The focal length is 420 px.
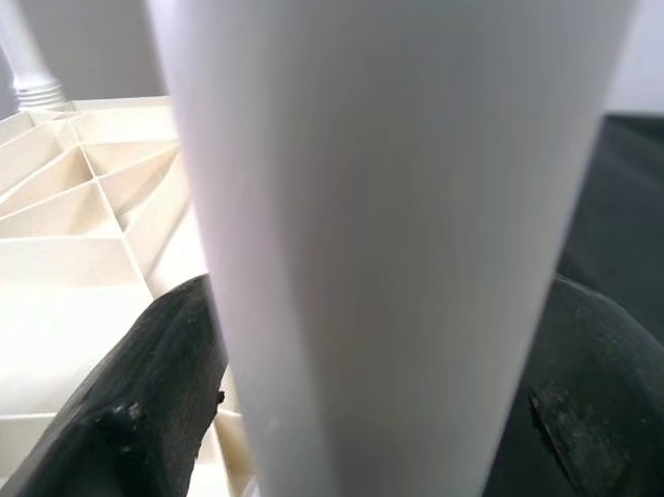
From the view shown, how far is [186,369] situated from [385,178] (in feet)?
0.148

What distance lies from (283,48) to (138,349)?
50mm

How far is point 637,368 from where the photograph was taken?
2.44 inches

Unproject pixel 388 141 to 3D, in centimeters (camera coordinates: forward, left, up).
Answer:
(6.6, -0.9, 1.7)

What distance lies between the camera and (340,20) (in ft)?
0.218

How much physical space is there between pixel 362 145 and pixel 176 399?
0.169 ft

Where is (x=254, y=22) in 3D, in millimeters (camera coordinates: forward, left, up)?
(65, 12, 35)

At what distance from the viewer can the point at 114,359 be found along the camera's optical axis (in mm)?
80

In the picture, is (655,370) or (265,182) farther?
(265,182)

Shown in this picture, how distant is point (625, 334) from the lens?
6.8 cm

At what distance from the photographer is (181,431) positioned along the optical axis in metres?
0.076

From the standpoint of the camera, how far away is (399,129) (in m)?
0.066

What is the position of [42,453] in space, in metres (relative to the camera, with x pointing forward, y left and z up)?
(0.056, 0.039, -0.027)

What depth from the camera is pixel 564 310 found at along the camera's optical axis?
64mm

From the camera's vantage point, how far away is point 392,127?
0.214 feet

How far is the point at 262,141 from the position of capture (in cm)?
7.6

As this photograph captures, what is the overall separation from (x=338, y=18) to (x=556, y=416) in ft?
0.243

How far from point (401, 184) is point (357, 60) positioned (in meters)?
0.020
